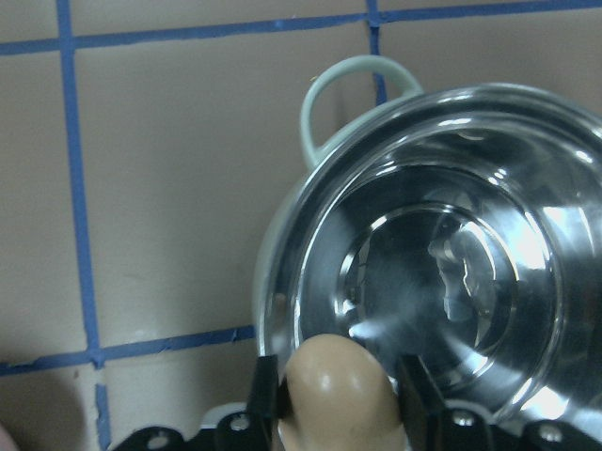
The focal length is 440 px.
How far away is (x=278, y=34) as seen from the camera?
348 millimetres

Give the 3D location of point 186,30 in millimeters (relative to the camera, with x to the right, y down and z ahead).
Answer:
(-92, -152, 339)

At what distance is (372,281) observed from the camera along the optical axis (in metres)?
0.30

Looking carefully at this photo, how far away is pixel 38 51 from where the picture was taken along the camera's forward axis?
32.8cm

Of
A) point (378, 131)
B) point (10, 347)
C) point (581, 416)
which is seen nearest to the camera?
point (378, 131)

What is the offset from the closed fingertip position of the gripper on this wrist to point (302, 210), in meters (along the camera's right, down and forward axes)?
(-0.013, -0.065, 0.057)

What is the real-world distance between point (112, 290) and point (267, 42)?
0.23m

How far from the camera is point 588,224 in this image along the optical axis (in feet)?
0.85

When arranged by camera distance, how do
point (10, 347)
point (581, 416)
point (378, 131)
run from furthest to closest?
point (10, 347) → point (581, 416) → point (378, 131)

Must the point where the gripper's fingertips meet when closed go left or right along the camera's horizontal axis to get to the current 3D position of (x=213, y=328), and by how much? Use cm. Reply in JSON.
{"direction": "left", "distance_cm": 8.1}

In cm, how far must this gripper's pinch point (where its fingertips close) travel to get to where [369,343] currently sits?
14.3

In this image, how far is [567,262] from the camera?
28.1 cm

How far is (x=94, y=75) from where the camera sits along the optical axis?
1.089ft

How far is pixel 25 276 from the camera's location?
0.32 m

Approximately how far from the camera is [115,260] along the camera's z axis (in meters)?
0.32

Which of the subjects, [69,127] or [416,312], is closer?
[416,312]

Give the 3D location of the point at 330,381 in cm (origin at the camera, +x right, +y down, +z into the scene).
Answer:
(0.9, 5.3, 14.7)

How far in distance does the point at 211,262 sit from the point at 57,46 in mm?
202

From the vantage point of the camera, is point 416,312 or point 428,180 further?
point 416,312

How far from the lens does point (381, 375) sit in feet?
0.50

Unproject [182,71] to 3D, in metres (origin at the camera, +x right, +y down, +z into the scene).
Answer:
(-0.095, -0.119, 0.339)

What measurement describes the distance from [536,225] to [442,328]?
0.306 feet

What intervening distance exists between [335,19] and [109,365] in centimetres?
32.0

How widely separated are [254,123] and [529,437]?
0.942ft

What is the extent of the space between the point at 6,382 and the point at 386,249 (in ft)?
0.94

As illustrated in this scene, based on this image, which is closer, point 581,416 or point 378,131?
point 378,131

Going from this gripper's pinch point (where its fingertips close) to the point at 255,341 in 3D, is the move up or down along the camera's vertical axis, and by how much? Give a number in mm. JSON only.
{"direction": "down", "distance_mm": 31}
